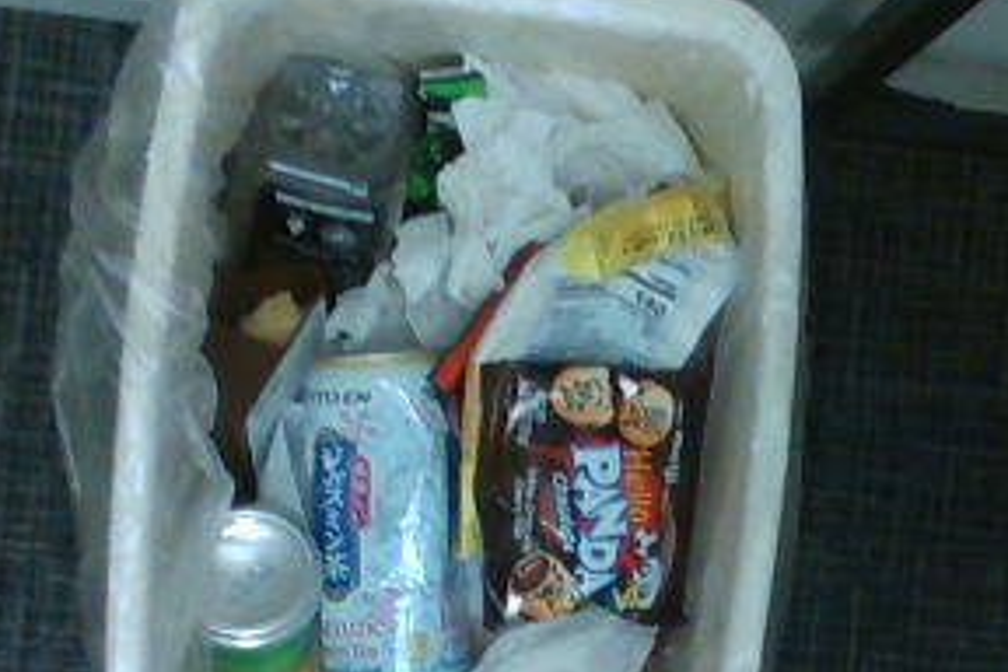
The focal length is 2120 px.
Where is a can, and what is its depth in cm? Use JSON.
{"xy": [260, 617], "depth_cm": 76.9}
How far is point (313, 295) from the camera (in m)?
0.80
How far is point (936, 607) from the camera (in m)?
1.16
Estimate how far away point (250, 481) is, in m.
0.80
